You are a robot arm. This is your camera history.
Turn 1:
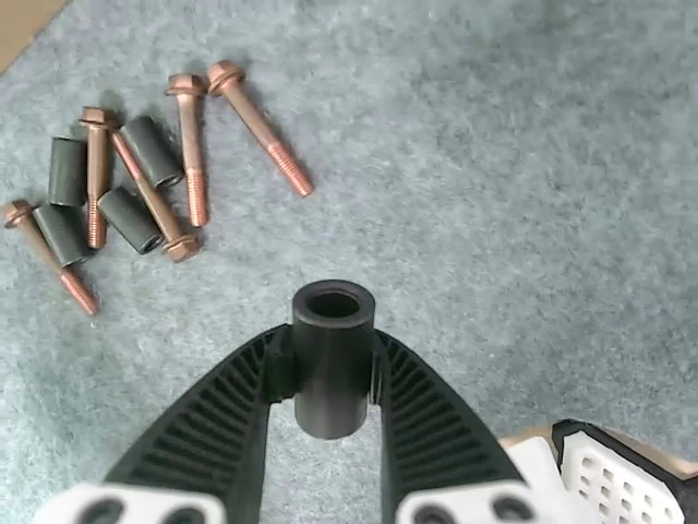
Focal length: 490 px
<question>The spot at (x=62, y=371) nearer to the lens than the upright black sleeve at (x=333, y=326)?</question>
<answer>No</answer>
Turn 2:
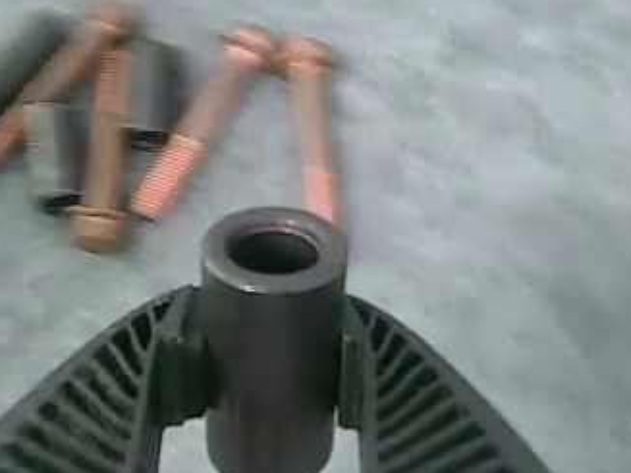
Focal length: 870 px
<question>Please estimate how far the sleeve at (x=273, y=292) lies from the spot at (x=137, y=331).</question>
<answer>About 2.2 cm apart.</answer>
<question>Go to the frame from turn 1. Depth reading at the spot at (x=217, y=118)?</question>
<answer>25.3 cm or so.</answer>
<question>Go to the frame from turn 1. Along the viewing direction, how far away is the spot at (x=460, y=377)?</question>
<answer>The depth is 25.3 cm.</answer>
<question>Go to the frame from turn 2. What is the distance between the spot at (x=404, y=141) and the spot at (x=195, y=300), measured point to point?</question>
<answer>About 16.8 cm apart.</answer>
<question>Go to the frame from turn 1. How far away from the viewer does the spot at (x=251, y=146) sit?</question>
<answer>I'd say 25.3 cm.</answer>
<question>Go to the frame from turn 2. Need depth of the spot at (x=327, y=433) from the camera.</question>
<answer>13.2 cm or so.</answer>
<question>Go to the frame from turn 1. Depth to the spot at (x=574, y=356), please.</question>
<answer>Roughly 24.1 cm.</answer>
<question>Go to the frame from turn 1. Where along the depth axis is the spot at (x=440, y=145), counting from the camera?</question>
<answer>Roughly 23.5 cm from the viewpoint.</answer>
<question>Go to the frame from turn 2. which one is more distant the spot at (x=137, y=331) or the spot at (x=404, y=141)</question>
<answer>My answer is the spot at (x=404, y=141).</answer>
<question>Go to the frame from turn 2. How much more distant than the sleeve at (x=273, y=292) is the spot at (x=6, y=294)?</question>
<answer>17.4 cm behind.</answer>
